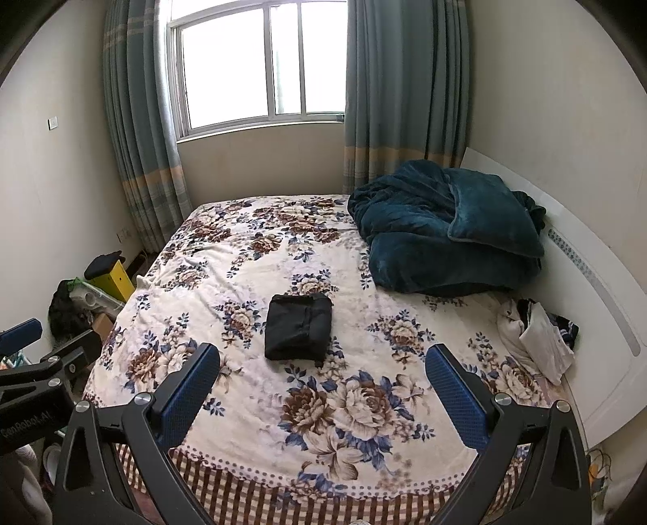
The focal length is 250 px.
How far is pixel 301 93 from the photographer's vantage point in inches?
54.64

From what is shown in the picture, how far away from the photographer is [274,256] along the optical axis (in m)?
1.125

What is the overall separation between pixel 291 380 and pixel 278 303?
0.284m

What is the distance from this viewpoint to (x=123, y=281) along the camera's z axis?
1373 mm

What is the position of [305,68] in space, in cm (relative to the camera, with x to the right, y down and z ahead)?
(-13.1, -144.4, 129.6)

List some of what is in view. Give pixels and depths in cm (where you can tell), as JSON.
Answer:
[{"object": "rumpled teal blanket", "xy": [445, 234], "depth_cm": 81.7}, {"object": "white headboard", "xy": [598, 290]}]

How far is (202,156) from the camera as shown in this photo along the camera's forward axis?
1.564 metres

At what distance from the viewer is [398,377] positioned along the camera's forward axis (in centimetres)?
67.6

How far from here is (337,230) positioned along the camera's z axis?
1264 millimetres

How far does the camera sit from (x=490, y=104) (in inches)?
39.59

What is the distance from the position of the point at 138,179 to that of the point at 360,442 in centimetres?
217.7

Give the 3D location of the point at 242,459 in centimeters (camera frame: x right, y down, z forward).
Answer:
(-20.4, 46.5, 47.2)

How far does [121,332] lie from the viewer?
77.7cm

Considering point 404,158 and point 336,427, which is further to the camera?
point 404,158

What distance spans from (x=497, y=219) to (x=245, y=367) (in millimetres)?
991

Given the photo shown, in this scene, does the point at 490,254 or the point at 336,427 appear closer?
the point at 336,427

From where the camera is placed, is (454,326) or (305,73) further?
(305,73)

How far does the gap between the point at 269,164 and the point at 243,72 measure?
787mm
